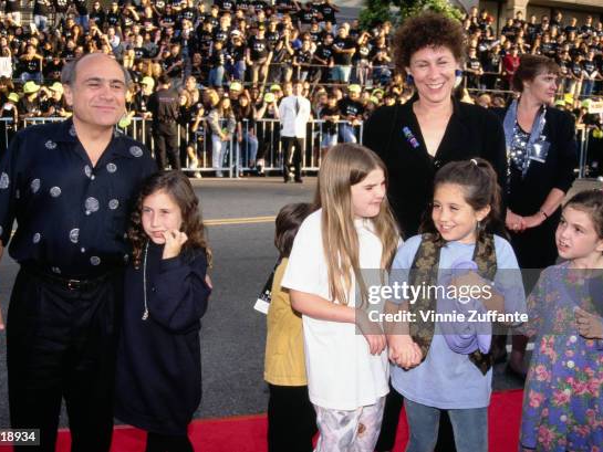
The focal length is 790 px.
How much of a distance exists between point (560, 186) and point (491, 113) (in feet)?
4.67

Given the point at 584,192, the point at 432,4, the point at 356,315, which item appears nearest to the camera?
the point at 356,315

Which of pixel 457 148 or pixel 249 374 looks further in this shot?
pixel 249 374

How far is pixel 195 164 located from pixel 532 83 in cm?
1074

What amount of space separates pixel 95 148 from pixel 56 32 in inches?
635

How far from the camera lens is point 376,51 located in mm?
20659

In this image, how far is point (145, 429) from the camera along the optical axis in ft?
9.86

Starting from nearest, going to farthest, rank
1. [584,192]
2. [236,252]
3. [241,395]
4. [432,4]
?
1. [584,192]
2. [241,395]
3. [236,252]
4. [432,4]

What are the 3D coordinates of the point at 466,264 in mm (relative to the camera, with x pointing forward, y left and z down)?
(2802, -585, 137)

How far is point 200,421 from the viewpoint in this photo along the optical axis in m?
4.02

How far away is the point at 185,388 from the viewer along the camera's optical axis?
301 centimetres

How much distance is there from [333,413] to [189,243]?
0.83 m

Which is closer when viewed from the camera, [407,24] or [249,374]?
[407,24]

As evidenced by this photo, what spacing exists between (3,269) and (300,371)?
4.83 m

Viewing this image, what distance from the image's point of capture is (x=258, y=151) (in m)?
15.6

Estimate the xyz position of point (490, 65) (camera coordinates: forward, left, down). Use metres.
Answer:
(22.38, -5.36, -4.54)

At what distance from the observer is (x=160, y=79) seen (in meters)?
14.1

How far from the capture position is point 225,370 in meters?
4.78

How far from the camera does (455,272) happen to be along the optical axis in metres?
2.81

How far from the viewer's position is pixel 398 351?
2802 mm

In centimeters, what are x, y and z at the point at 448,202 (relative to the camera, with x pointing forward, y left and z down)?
(286, -53, -8)

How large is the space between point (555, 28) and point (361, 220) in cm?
2604

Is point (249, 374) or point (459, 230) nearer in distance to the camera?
point (459, 230)
